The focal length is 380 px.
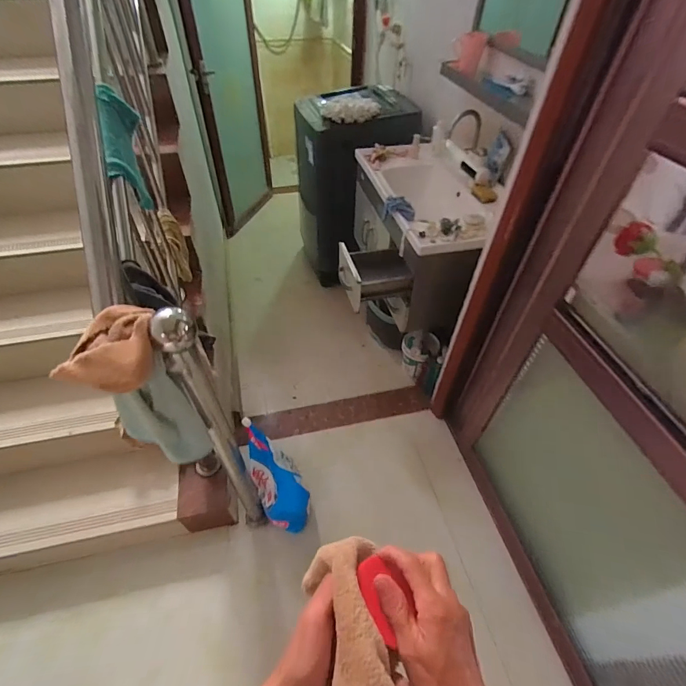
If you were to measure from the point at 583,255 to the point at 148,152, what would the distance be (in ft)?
4.309

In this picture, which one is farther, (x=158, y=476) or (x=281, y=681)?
(x=158, y=476)

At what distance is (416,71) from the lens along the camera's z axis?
1.887m

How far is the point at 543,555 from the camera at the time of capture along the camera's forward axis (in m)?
1.165

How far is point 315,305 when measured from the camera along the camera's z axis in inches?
84.78

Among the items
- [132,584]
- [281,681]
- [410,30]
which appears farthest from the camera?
[410,30]

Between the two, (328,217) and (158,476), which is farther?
(328,217)

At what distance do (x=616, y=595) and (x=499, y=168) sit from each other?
1337 mm

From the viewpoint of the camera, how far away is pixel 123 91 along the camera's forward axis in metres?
1.091

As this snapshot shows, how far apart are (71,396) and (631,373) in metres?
1.954

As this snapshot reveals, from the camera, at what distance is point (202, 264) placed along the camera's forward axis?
1538 mm

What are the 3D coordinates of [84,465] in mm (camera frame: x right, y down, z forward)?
(-887, 421, 1245)

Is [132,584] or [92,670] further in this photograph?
[132,584]

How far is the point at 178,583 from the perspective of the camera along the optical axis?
4.075 ft

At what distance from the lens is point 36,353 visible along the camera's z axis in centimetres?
146.7

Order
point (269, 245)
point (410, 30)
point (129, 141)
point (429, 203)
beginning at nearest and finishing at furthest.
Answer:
point (129, 141), point (429, 203), point (410, 30), point (269, 245)

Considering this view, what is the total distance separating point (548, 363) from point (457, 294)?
0.598 m

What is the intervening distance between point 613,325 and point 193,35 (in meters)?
2.305

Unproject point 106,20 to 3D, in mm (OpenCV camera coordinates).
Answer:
(-616, -833, 993)

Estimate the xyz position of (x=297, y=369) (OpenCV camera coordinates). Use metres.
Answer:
(-0.234, 0.138, 1.885)

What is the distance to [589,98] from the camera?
791 millimetres

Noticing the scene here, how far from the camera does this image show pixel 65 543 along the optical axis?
120.0 cm

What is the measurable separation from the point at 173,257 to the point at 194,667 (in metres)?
1.312
